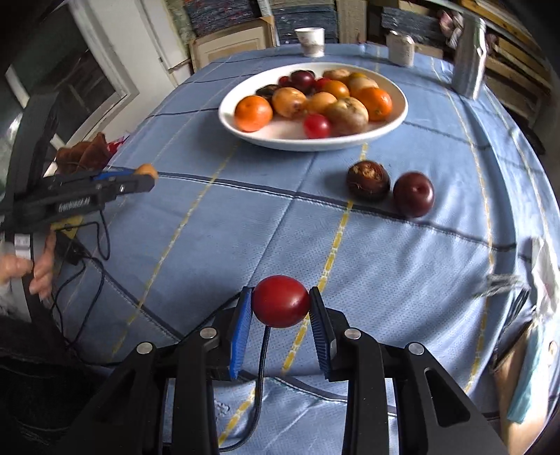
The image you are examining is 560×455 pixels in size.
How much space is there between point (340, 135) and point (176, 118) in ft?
1.134

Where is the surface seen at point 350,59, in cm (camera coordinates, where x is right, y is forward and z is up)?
(16.7, 36.8, 43.5)

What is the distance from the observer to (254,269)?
178 mm

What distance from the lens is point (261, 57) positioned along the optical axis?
0.467 m

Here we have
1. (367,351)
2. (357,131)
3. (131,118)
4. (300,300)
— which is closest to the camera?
(367,351)

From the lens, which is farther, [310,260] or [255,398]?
[310,260]

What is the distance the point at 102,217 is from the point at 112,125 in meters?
1.100

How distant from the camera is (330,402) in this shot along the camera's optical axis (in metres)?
0.116

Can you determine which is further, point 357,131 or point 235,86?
point 235,86

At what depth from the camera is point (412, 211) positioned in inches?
5.97

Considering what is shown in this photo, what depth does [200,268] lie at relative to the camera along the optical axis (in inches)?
7.43

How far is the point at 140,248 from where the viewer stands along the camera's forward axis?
21.7 cm

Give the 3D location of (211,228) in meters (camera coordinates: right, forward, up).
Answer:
(-0.070, 0.207, 0.010)

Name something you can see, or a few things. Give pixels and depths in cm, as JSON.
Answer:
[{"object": "dark red plum", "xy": [414, 194], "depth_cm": 14.6}, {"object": "dark brown fruit", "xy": [368, 180], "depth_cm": 17.2}, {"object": "red cherry tomato", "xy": [281, 301], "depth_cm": 10.9}]

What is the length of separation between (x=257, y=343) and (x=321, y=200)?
13.6 centimetres

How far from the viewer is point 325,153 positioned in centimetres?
22.3

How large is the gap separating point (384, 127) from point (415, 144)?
6.9 centimetres

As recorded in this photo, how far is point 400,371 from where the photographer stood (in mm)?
62
